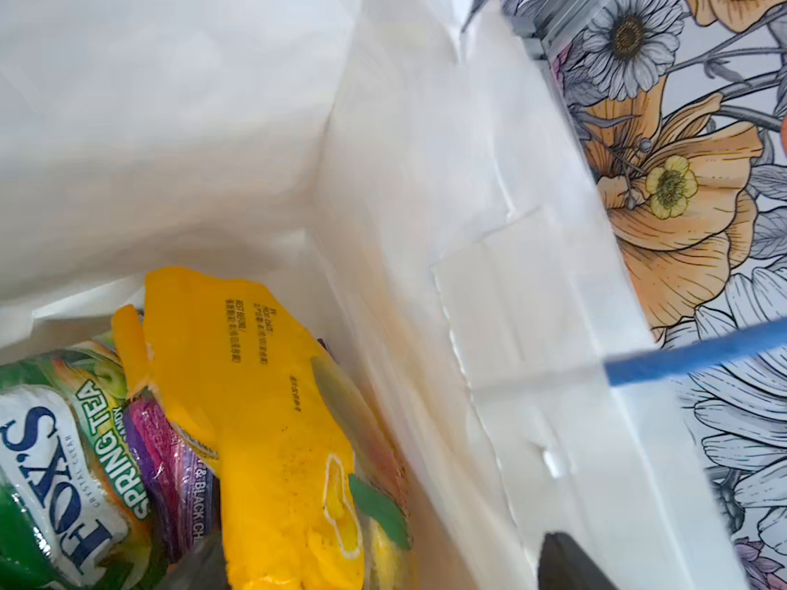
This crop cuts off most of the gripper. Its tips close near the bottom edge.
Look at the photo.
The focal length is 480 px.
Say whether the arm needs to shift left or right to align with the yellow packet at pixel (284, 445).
Left

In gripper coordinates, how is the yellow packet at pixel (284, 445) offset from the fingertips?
Left by 3.5 cm; down by 3.3 cm; forward by 6.8 cm

